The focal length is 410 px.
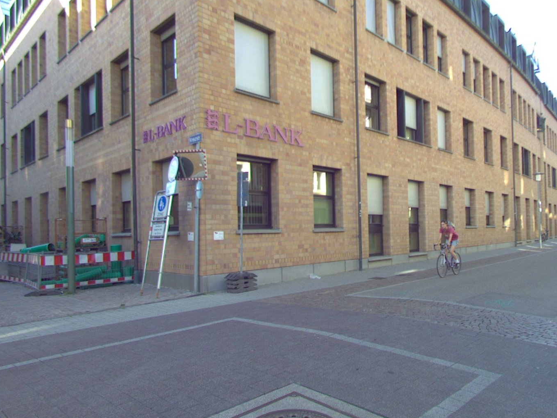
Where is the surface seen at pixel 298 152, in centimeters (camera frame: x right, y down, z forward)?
(65, -172, 1273)

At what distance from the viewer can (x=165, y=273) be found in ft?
37.6

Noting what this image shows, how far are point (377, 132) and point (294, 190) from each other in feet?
17.2

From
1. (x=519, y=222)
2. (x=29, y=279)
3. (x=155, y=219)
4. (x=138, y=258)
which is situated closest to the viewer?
(x=155, y=219)

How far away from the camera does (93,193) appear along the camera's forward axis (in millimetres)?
16609

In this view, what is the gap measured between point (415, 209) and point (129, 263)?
12314 millimetres

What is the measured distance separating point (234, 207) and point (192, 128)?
2.23 meters

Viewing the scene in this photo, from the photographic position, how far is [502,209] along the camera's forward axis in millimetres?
25324

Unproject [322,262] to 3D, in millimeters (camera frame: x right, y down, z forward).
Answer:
(1450, 1696, 13227)

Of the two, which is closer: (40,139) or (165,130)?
(165,130)

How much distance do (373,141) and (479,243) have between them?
11172 mm

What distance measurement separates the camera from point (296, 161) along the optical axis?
1264cm

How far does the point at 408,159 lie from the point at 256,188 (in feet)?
26.8

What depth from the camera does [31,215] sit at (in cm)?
2364

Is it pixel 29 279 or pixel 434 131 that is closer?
pixel 29 279

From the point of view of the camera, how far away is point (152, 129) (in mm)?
12214

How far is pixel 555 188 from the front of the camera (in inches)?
1559

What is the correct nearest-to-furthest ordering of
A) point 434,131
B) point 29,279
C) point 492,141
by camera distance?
point 29,279 → point 434,131 → point 492,141

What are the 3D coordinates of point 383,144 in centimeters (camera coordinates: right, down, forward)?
(421, -249, 1601)

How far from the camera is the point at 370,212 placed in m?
15.7

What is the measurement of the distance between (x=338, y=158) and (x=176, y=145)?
5822mm

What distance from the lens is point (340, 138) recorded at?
14172mm

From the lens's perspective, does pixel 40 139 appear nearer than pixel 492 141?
Yes
